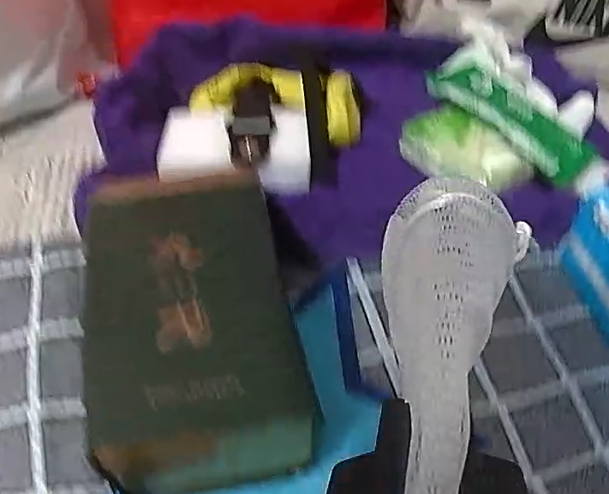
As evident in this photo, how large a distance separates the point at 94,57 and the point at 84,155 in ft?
0.38

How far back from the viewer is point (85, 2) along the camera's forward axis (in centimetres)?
38.4

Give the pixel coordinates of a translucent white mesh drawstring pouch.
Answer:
(444, 287)

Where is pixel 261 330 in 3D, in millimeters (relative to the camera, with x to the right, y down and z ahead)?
(-15, 28, 177)

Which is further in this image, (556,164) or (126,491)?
(556,164)

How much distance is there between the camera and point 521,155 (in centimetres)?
30.3

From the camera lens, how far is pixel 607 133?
1.098 feet

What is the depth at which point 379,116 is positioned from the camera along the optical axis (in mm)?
367

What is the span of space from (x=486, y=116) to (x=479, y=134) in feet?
0.05

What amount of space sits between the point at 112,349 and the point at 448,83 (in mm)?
280

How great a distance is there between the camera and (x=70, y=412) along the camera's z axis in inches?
8.24

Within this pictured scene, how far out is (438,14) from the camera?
412 millimetres

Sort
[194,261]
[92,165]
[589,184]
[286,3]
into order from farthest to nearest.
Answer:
[286,3] → [92,165] → [589,184] → [194,261]

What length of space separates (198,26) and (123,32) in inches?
2.56

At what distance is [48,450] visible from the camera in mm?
197

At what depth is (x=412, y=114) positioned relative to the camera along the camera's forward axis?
0.37 meters

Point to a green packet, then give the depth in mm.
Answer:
(507,114), 323 mm

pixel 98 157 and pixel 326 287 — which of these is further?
pixel 98 157

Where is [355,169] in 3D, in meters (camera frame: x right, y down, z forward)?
(0.030, -0.047, 0.322)
